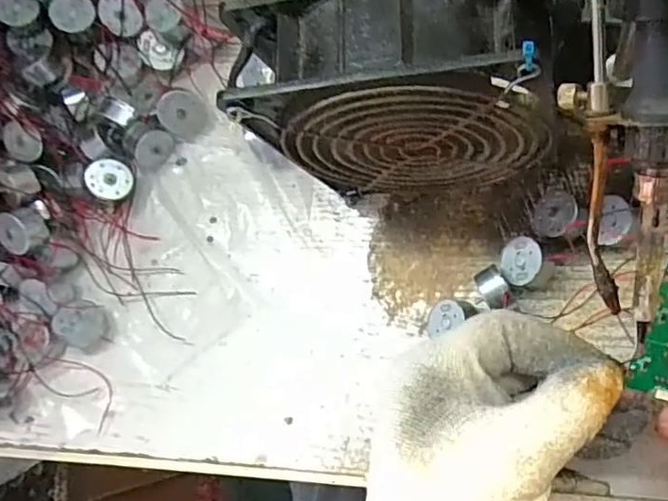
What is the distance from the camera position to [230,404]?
0.331 m

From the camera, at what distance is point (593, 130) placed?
0.570ft

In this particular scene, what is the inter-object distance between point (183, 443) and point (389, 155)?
196 mm

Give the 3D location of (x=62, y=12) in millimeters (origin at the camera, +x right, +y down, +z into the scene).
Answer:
(-146, -133, 377)

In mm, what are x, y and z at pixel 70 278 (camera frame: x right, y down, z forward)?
(-145, 17, 375)

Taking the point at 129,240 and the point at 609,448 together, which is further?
the point at 129,240

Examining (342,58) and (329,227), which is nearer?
(342,58)

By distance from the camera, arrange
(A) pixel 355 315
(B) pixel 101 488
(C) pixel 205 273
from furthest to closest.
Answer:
(B) pixel 101 488 → (C) pixel 205 273 → (A) pixel 355 315

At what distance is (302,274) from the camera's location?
0.331 metres

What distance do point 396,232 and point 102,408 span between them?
19.1 cm

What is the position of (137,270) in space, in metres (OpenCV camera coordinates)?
(-0.108, 0.012, 0.369)

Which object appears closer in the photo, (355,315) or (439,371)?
(439,371)

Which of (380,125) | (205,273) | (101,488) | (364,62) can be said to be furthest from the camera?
(101,488)

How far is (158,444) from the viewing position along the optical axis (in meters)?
0.343

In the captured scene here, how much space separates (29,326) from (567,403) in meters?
0.313

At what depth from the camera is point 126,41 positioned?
381 mm

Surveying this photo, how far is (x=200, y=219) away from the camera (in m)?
0.362

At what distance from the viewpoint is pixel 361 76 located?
0.205 meters

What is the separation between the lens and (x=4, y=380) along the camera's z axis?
376 mm

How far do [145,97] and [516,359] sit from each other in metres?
0.268

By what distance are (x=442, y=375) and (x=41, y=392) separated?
258 mm

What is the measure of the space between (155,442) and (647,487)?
0.258 meters

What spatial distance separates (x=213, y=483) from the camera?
700 mm
